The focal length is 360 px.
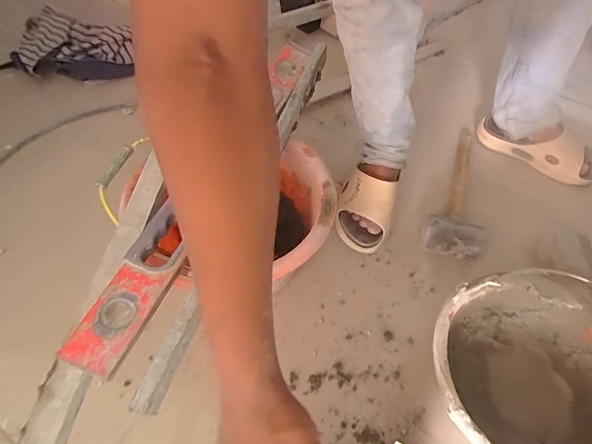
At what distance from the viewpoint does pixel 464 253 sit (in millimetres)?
610

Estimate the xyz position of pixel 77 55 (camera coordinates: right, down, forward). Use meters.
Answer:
(-0.527, -0.406, 0.937)

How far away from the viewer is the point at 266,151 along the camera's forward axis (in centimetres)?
26.5

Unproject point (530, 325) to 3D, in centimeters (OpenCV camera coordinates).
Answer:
(34.2, 15.0, 49.9)

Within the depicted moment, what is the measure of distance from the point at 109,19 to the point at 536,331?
4.946ft

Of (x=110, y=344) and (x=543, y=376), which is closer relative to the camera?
(x=110, y=344)

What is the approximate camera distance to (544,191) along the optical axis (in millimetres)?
745

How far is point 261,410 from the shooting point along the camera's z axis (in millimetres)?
237

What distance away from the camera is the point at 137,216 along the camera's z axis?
484mm

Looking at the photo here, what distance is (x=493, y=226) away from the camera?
733 millimetres

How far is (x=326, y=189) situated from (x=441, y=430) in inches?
15.29

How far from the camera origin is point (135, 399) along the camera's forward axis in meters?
0.353

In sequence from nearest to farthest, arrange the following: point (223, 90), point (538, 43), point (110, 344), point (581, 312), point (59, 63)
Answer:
1. point (223, 90)
2. point (110, 344)
3. point (581, 312)
4. point (538, 43)
5. point (59, 63)

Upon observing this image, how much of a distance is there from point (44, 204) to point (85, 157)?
13.7 centimetres

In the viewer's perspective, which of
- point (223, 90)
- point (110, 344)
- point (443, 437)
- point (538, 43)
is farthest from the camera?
point (538, 43)

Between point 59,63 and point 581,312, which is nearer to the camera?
point 581,312

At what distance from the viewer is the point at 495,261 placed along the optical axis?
71.5cm

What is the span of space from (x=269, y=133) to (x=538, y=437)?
1.646ft

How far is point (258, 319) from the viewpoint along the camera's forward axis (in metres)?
0.253

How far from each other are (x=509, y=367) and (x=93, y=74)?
3.641 ft

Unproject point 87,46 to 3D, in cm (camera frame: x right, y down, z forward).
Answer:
(-50.3, -42.8, 93.7)

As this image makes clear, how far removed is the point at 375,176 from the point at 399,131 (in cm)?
9.2

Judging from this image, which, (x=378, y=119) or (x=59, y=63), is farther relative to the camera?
(x=59, y=63)
